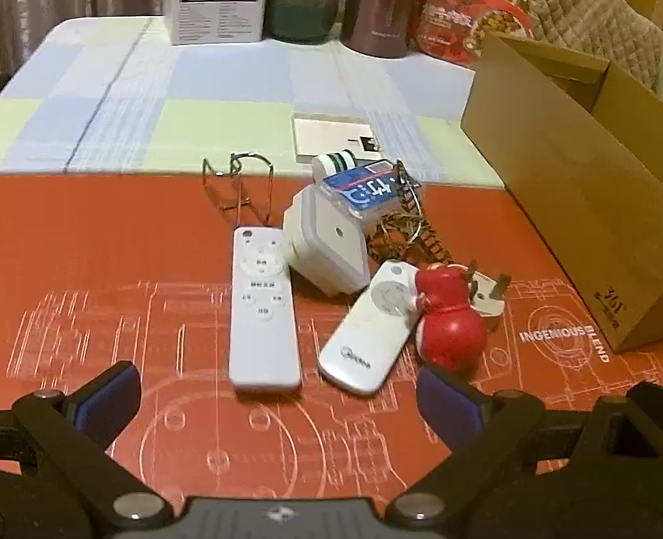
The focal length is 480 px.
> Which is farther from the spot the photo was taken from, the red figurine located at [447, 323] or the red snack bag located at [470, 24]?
the red snack bag
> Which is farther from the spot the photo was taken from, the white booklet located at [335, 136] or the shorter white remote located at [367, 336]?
the white booklet
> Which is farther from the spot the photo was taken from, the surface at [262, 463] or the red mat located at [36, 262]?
the red mat located at [36, 262]
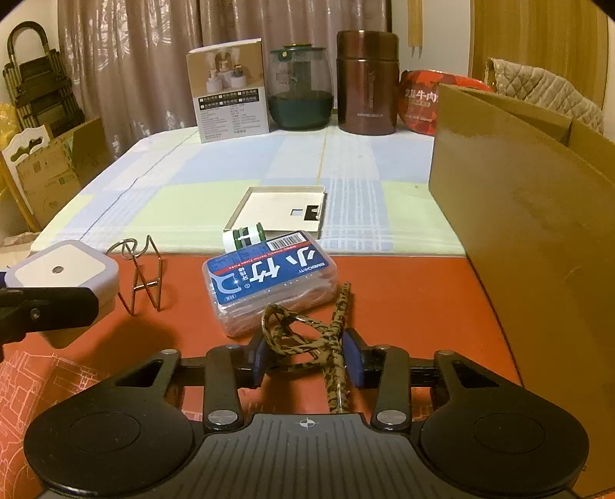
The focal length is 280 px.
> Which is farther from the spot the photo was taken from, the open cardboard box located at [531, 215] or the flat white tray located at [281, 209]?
the flat white tray
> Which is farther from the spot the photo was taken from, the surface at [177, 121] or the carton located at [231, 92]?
the surface at [177, 121]
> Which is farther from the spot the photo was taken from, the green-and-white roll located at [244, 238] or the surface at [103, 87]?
the surface at [103, 87]
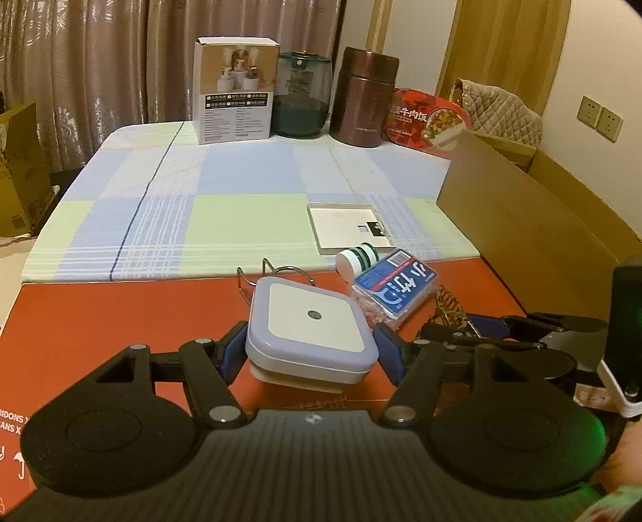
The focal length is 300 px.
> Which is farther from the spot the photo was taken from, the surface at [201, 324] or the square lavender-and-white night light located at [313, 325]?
the surface at [201, 324]
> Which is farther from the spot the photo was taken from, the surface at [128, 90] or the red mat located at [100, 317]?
the surface at [128, 90]
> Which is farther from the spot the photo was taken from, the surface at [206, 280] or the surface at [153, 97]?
the surface at [153, 97]
